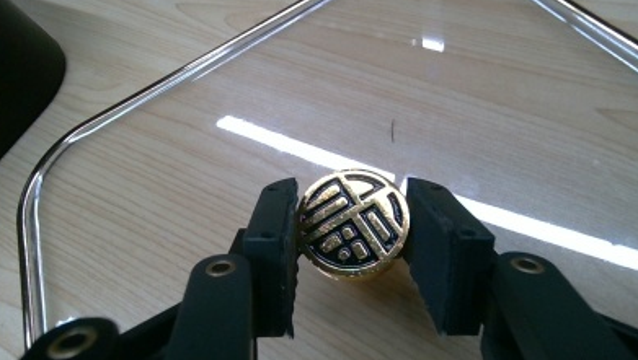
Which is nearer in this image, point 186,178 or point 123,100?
point 186,178

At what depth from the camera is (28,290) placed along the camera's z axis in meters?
0.147

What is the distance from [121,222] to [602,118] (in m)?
0.194

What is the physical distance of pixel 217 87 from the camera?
0.570 feet

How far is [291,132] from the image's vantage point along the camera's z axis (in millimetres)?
153

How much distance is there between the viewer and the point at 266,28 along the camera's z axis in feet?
0.606

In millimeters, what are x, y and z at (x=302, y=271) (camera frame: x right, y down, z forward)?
(-6, 31, 121)

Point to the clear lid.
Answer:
(221, 139)

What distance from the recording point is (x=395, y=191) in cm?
9.1

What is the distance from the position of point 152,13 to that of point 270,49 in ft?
0.291

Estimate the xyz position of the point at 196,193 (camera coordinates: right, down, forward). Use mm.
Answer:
(-52, 6, 150)

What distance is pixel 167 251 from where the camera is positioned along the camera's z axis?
0.463 ft

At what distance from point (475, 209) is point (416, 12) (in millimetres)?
101

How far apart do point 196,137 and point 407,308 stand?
0.115 meters

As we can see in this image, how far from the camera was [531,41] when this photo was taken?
0.487 ft

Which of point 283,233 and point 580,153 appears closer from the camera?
point 283,233

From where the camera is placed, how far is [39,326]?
0.455ft

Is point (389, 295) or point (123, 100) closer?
point (389, 295)
